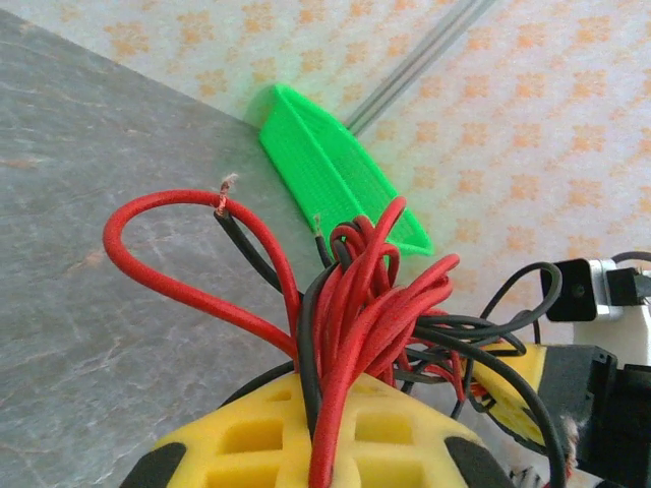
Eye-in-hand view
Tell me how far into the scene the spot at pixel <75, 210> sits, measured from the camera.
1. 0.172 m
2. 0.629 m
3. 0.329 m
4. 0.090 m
3
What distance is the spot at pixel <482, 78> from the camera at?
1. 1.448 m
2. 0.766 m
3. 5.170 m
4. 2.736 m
2
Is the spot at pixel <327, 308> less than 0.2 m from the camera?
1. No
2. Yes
2
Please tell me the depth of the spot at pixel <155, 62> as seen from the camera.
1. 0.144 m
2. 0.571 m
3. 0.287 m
2
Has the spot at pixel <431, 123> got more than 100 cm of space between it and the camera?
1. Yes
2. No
2
